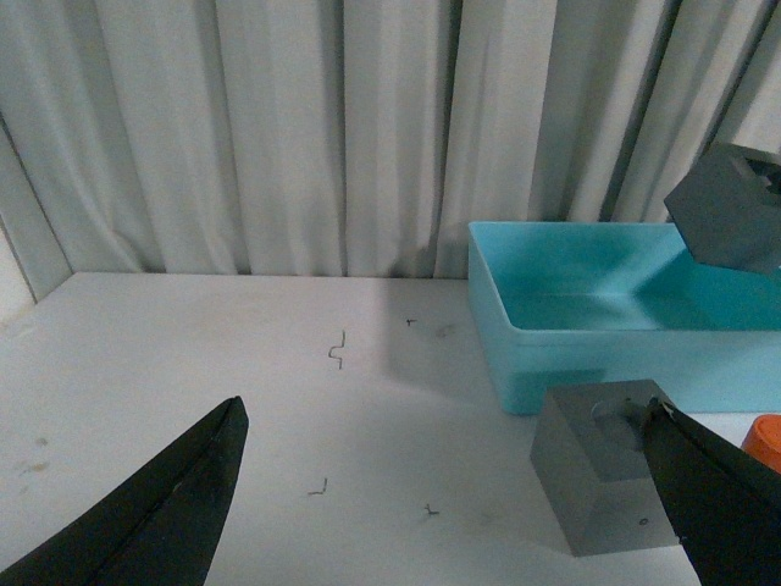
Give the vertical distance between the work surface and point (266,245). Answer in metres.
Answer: 0.052 m
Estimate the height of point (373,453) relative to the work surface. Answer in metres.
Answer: 0.000 m
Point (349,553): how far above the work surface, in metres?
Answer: 0.000 m
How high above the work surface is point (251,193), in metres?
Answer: 0.126 m
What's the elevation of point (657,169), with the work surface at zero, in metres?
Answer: 0.162 m
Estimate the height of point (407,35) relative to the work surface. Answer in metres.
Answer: 0.301 m
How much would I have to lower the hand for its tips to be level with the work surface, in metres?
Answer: 0.262 m
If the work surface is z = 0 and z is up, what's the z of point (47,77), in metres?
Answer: 0.255 m
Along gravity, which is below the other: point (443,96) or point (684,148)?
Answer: Point (684,148)
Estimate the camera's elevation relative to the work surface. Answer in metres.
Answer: 0.334 m
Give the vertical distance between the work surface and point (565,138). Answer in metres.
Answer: 0.191 m
